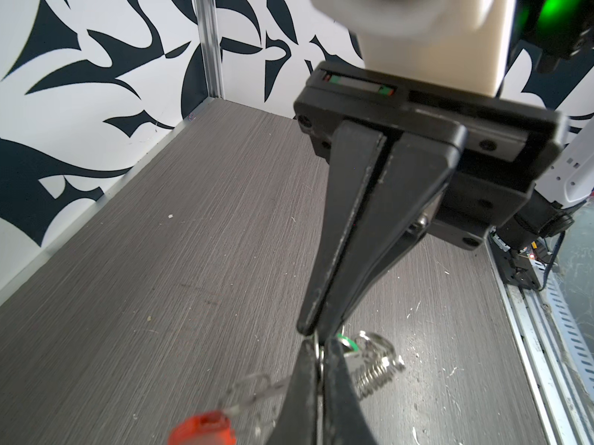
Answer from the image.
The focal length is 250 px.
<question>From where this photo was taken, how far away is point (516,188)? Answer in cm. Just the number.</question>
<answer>8.7</answer>
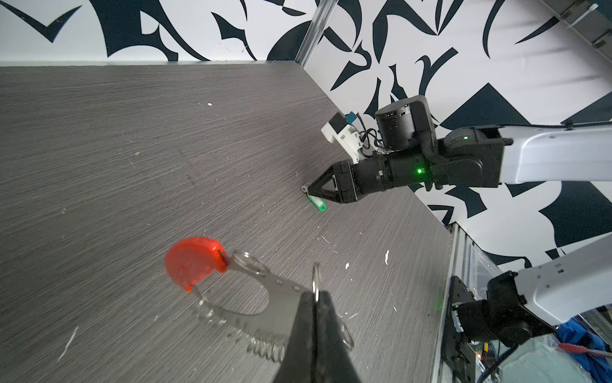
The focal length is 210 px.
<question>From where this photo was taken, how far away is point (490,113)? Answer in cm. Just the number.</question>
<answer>53.6</answer>
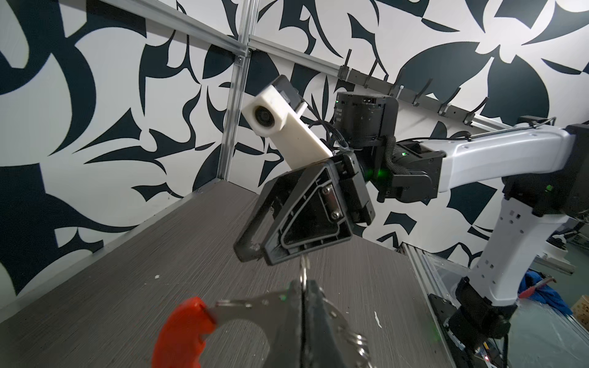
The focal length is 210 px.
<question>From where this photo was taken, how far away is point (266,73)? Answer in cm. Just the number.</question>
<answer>67.0</answer>
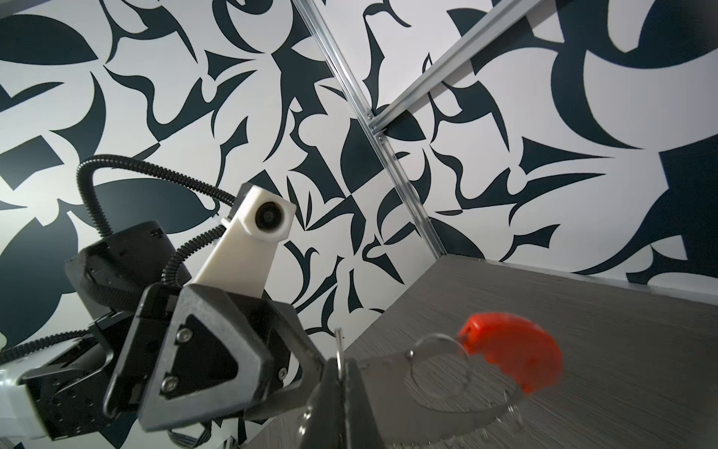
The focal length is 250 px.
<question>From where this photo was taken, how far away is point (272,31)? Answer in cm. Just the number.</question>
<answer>62.5</answer>
